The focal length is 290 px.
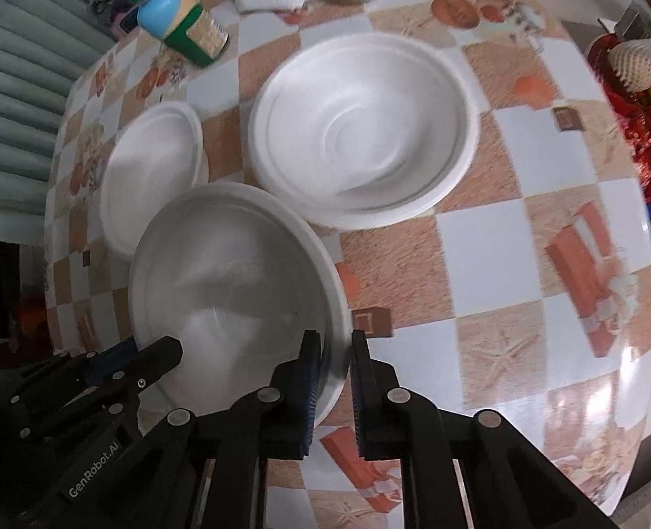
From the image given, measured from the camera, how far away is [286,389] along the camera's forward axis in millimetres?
83

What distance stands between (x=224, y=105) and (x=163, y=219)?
14.7 cm

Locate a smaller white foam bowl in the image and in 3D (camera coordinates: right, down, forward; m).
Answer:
(151, 171), at (-0.168, -0.088, 0.236)

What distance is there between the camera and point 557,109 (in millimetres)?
138

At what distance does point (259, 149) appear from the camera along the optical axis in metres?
0.15

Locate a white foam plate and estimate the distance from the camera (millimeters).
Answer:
(232, 281), 163 millimeters

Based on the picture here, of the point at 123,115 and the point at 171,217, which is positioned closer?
the point at 171,217

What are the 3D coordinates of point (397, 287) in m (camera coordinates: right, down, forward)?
(0.044, 0.014, 0.178)

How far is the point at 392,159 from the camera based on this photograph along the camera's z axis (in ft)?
0.58

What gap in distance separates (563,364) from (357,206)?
173mm

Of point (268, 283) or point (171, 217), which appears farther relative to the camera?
point (268, 283)

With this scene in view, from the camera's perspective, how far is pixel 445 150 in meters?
0.14

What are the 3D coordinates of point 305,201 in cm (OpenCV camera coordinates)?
(-1.0, -3.2, 14.6)

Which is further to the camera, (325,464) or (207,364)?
(325,464)

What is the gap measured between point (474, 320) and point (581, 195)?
0.12 m

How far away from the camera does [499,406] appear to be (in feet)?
0.50

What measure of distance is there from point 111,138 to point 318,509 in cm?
46.6

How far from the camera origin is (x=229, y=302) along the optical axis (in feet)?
0.54

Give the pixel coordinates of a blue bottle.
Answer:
(185, 28)

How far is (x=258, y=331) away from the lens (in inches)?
6.40
